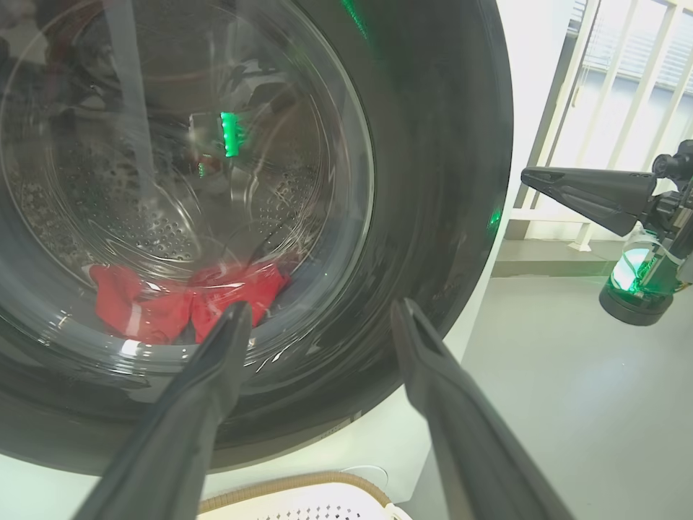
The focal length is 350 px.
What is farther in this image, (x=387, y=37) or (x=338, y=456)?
(x=338, y=456)

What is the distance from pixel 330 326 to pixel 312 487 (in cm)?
20.4

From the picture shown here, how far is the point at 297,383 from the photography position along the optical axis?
1.073 ft

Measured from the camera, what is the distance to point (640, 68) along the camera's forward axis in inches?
53.33

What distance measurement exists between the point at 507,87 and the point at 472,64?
29 mm

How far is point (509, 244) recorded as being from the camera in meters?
1.500

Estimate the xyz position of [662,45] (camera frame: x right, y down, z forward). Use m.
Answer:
(1.130, -0.770, 1.296)

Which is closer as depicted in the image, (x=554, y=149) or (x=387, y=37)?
(x=387, y=37)

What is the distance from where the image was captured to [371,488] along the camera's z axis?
40.0 cm

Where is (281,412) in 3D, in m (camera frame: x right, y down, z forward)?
(-0.061, 0.142, 0.317)

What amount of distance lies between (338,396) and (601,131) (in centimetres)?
162.8

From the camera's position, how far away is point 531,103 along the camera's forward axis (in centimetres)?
29.6

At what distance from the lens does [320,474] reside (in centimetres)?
38.8

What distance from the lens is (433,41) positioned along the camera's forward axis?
0.235 meters

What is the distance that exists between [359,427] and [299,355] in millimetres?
112

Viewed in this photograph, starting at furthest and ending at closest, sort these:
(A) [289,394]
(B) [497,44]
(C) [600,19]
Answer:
(C) [600,19] > (A) [289,394] > (B) [497,44]

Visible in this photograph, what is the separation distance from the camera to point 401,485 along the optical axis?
422 mm

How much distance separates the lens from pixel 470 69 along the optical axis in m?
0.242

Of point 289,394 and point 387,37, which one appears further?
point 289,394

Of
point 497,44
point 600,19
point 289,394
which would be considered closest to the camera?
point 497,44

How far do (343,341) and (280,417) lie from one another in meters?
0.091

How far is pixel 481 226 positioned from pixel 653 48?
5.336 ft

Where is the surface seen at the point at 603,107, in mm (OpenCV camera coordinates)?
(981, -580, 1398)
